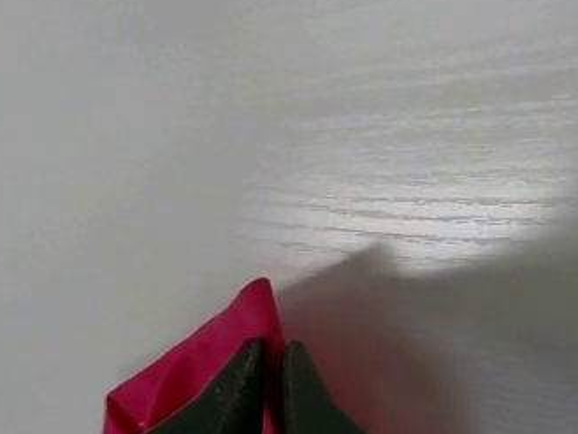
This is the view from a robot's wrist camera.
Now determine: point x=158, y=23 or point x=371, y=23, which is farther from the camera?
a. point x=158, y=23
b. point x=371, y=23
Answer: a.
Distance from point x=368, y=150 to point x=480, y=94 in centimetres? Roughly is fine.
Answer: 3 cm
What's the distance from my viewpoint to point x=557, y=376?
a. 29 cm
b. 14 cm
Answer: b.
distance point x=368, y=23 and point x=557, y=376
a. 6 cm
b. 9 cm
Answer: b.
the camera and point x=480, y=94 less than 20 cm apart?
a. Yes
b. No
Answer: a.
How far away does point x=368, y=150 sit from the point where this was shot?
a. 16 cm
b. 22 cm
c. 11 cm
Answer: a.
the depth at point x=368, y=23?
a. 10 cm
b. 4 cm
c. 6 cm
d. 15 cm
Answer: d.
